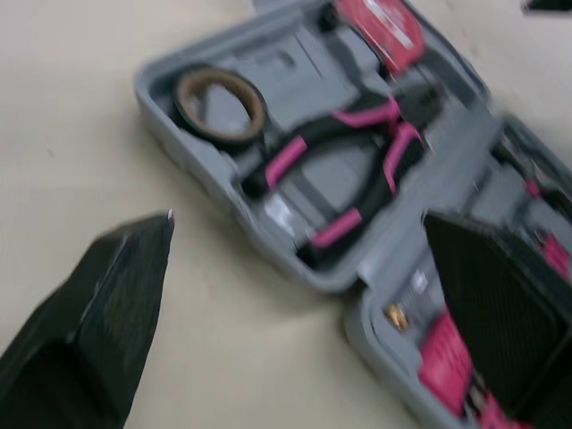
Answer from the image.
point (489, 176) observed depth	19.9cm
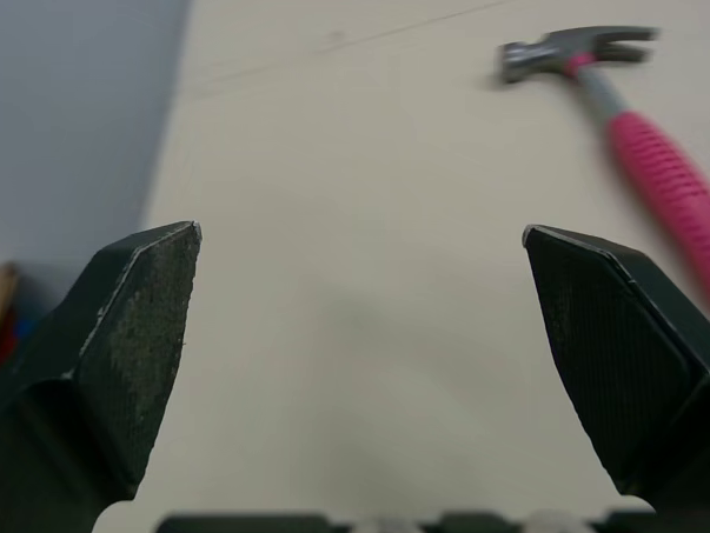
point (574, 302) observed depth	8.0cm
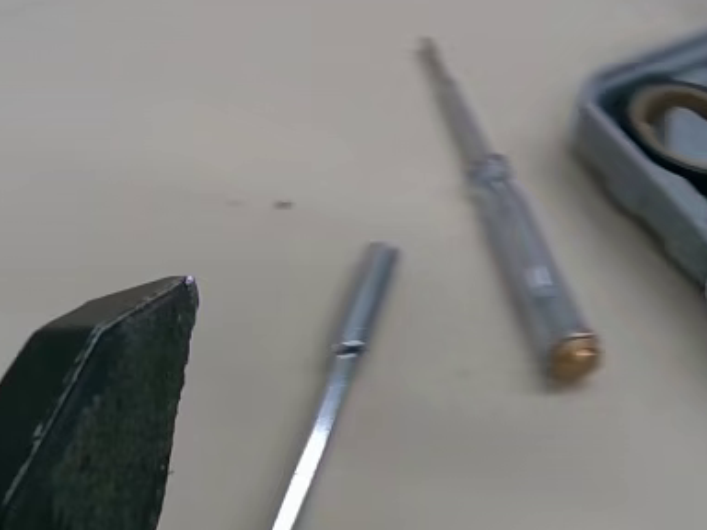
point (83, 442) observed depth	6.8cm
